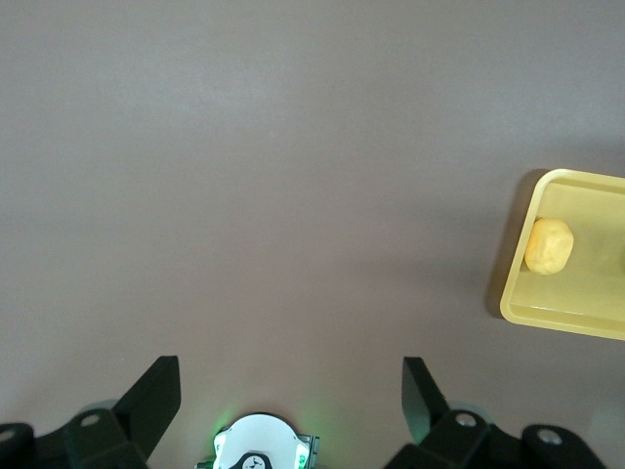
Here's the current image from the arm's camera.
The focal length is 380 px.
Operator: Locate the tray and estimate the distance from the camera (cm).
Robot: (571,319), 64.8 centimeters
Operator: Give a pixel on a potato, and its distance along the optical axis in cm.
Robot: (549,245), 58.7 centimeters
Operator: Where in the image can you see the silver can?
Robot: No silver can in this image
